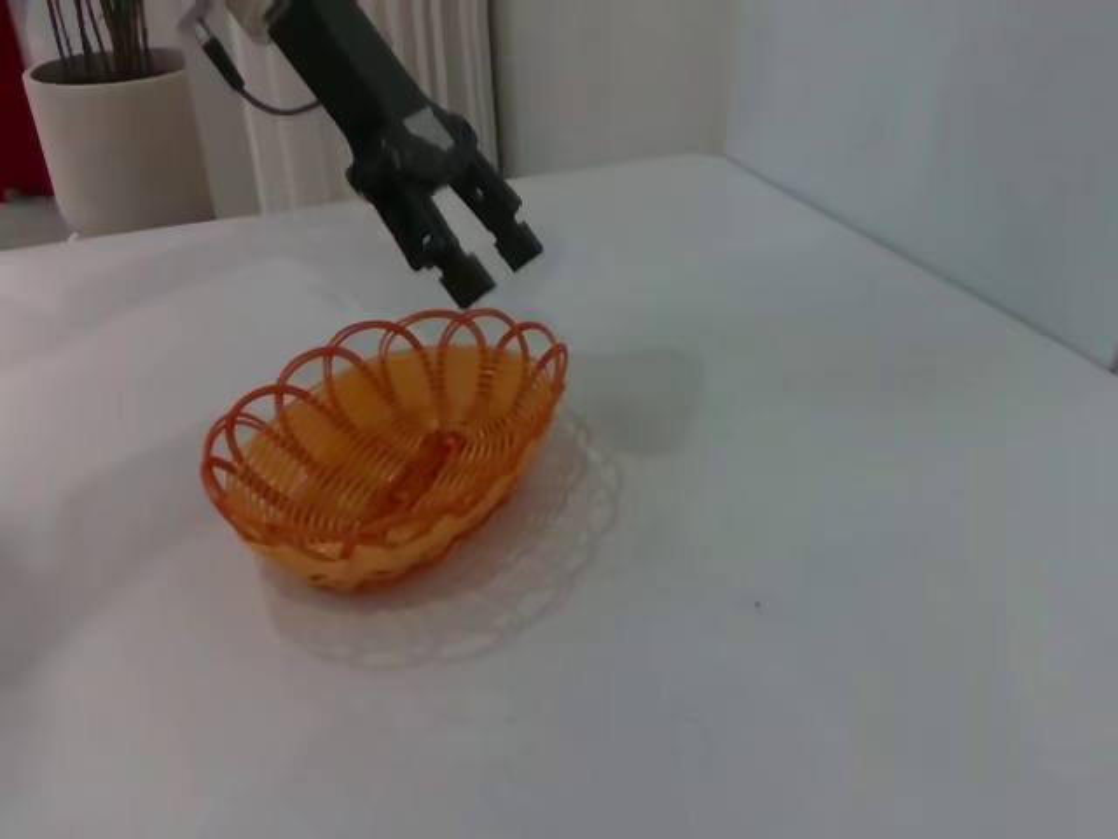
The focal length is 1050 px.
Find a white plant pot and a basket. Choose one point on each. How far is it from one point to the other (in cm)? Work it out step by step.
White plant pot: at (103, 140), depth ≈ 193.8 cm
Basket: at (331, 507), depth ≈ 44.4 cm
Offset across the image ≈ 92.3 cm
Depth offset = 193.8 − 44.4 = 149.4 cm
Total distance = √(offset across the image² + depth offset²) = √(92.3² + 149.4²) = 175.6 cm
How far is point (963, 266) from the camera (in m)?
0.623
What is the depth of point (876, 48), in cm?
65.9
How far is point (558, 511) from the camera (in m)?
0.442
